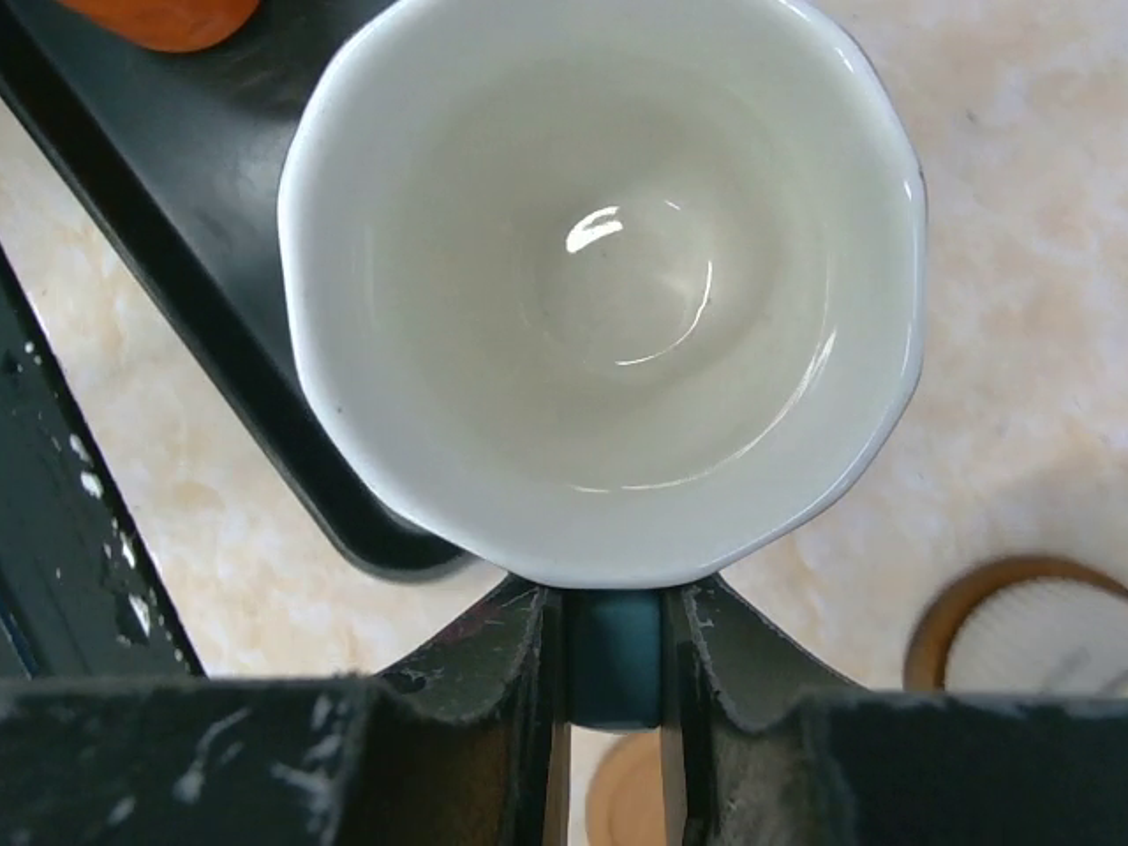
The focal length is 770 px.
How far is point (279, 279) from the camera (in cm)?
32.1
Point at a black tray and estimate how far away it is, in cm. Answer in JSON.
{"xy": [161, 131], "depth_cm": 31.8}
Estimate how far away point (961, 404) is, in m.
0.321
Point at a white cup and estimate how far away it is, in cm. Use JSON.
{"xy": [601, 198], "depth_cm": 12.4}
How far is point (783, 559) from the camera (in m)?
0.326
